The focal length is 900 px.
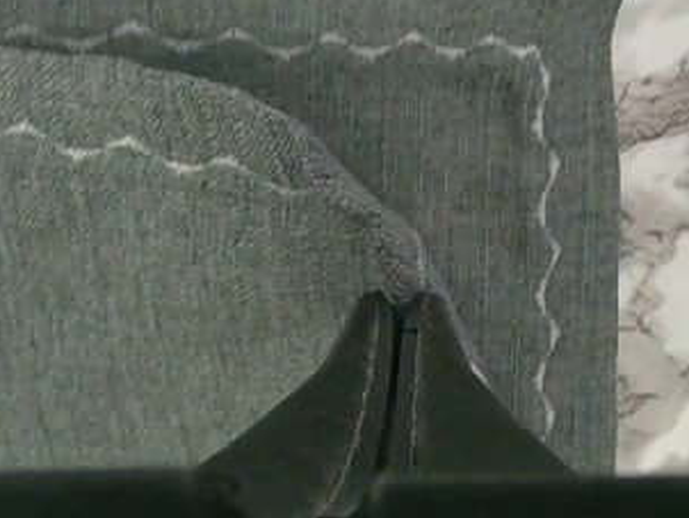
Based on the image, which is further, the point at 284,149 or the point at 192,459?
the point at 192,459

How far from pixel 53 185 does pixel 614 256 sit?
13.5 cm

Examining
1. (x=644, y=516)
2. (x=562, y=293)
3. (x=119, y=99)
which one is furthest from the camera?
(x=562, y=293)

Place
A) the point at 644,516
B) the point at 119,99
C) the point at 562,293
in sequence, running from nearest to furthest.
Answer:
the point at 644,516
the point at 119,99
the point at 562,293

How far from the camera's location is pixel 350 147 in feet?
0.684

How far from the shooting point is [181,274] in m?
0.212

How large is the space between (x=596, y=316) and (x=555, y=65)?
2.55 inches

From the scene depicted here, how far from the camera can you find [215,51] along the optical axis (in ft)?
0.664

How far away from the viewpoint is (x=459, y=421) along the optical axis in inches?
3.60

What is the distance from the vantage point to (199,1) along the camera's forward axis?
199mm

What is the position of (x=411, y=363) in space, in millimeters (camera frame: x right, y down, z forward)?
(8, 13, 112)

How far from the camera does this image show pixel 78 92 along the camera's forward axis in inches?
7.81

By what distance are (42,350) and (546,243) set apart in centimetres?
12.1

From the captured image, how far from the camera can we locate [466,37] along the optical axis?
0.203 metres

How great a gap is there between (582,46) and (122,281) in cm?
12.2

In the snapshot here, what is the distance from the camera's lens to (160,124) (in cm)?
20.1

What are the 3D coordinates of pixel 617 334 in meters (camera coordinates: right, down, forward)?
(0.070, 0.020, 0.228)

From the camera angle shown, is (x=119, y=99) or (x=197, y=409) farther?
(x=197, y=409)

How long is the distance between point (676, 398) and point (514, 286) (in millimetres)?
60

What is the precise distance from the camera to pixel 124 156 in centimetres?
20.4

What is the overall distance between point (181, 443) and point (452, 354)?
12.7 centimetres

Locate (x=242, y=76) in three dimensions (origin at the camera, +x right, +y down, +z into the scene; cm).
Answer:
(-2.3, -4.1, 20.4)
